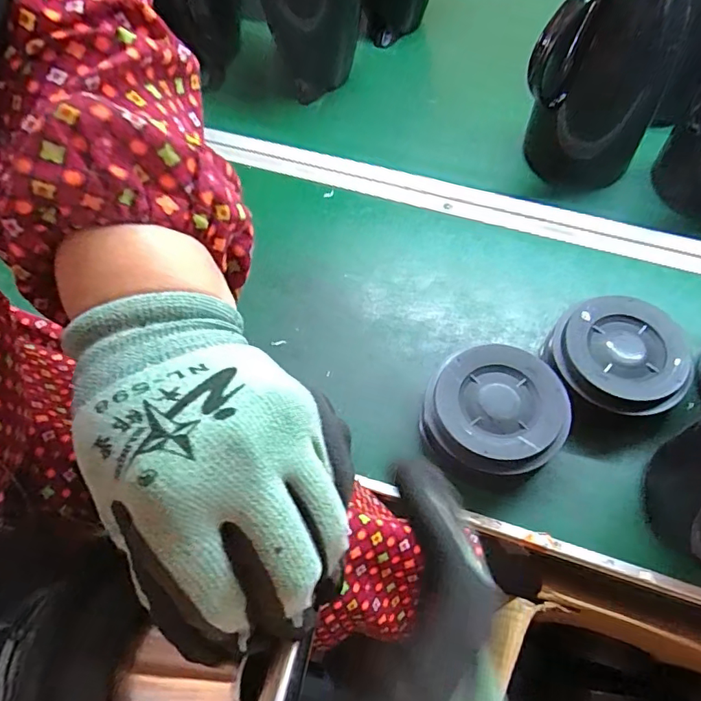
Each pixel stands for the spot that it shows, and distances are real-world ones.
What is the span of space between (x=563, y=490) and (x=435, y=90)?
561 mm

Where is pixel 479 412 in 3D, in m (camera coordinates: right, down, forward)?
(0.112, 0.056, 0.425)

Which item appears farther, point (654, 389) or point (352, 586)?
point (654, 389)

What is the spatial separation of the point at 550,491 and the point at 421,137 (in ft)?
1.540

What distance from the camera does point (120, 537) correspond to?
184 millimetres

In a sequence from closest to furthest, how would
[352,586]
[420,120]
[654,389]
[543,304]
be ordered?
[352,586] → [654,389] → [543,304] → [420,120]

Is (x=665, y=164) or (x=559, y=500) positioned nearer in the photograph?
(x=559, y=500)

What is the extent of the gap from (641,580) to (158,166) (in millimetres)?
442

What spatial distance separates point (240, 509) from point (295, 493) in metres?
0.021

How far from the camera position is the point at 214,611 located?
0.517ft

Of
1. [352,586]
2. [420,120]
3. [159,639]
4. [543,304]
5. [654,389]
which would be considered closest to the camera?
[159,639]

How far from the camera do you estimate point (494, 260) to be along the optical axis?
0.561 metres

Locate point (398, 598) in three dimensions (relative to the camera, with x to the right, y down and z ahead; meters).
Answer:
(0.035, 0.175, 0.337)

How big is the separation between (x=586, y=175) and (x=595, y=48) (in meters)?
0.125

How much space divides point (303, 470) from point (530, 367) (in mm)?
320

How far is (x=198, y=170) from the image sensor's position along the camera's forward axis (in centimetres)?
23.1

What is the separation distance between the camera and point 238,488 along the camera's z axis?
0.155 metres

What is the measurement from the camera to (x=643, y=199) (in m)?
0.592

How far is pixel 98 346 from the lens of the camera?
19.2 cm

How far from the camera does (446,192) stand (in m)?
0.607

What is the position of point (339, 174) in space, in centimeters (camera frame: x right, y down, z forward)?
(-1.0, -20.8, 64.1)

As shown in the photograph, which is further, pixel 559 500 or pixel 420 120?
pixel 420 120

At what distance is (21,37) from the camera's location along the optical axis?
236 mm
